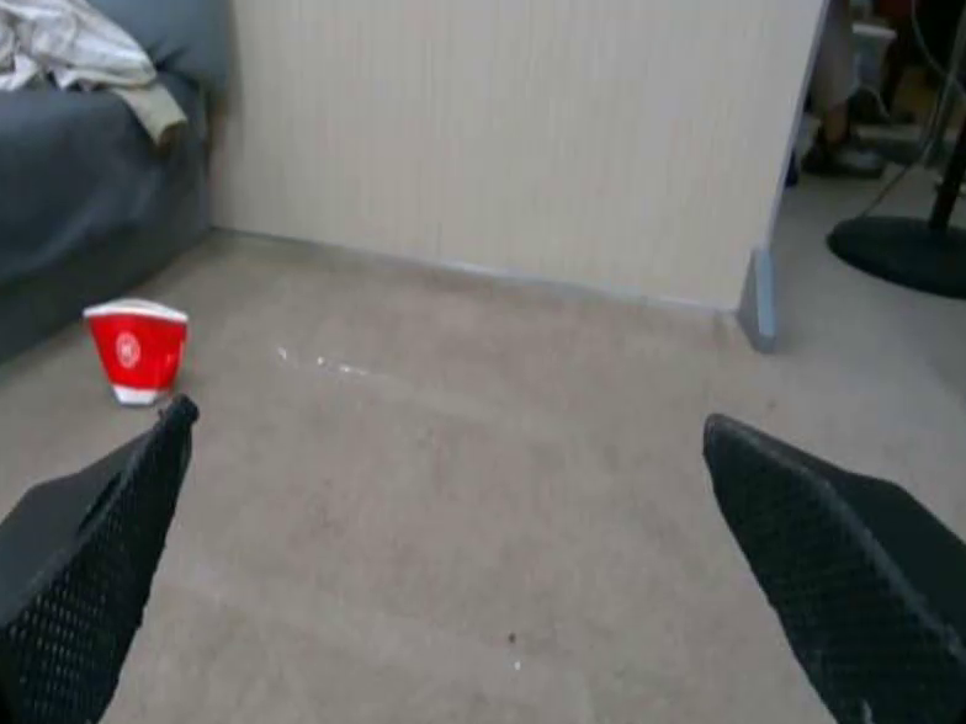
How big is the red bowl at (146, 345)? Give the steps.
Physical size ≈ 13.0 cm
Edges: (101, 362), (187, 331)
Size in the image = √((187 - 101)² + (362 - 331)²) = 91 px
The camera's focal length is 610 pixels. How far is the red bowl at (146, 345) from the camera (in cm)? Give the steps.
Distance from the camera = focal length × physical size / size in the image = 610 × 13.0 / 91 = 87.1 cm
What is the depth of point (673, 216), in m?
1.16
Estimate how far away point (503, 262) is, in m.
1.28
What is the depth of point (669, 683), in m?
0.57
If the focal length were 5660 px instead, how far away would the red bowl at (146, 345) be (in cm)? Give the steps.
Distance from the camera = focal length × physical size / size in the image = 5660 × 13.0 / 91 = 808.6 cm
